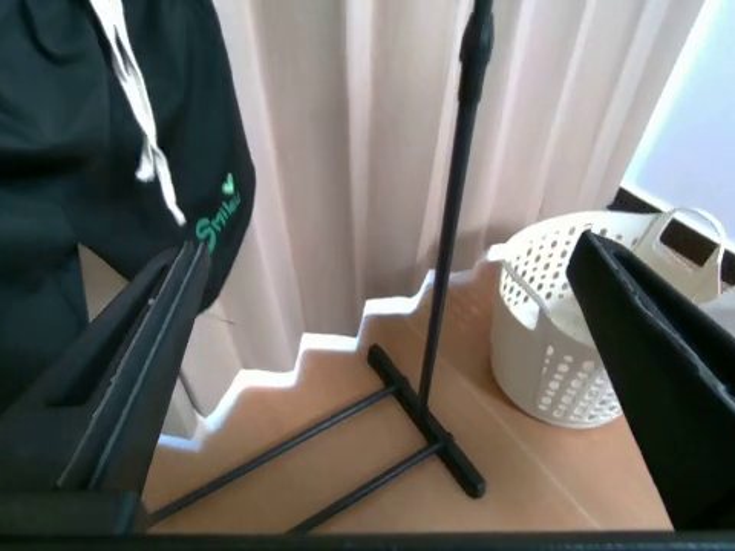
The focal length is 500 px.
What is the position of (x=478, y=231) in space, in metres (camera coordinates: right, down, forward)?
(0.280, -0.113, 1.298)

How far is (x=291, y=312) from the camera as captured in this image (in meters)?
1.079

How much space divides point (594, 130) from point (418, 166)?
597 mm

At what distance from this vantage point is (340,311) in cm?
116.5

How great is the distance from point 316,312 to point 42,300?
78.0 cm

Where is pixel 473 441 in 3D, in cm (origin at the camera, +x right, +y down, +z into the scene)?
(22.6, 35.6, 108.7)

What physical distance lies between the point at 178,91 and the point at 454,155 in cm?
33.3

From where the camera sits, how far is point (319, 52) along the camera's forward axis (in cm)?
74.1

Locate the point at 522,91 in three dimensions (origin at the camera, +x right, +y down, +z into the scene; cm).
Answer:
(32.3, -38.8, 106.4)

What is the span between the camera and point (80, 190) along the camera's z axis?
361 mm

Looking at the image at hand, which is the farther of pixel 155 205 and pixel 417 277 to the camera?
pixel 417 277

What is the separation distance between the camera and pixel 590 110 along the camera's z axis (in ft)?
4.145

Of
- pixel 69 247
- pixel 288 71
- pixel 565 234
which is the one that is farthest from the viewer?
pixel 565 234

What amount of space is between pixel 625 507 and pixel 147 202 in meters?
1.034

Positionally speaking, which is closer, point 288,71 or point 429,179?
point 288,71

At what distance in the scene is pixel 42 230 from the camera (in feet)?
1.187

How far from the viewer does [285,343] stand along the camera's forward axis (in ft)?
3.534

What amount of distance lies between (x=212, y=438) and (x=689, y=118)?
4.793 feet

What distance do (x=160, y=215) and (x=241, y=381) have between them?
2.504ft

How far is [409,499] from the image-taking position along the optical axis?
997 mm

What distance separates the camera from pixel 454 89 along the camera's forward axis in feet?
3.153

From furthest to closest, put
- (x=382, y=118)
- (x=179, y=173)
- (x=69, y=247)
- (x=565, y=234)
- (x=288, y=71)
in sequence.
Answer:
1. (x=565, y=234)
2. (x=382, y=118)
3. (x=288, y=71)
4. (x=179, y=173)
5. (x=69, y=247)

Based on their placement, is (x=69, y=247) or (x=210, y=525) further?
(x=210, y=525)
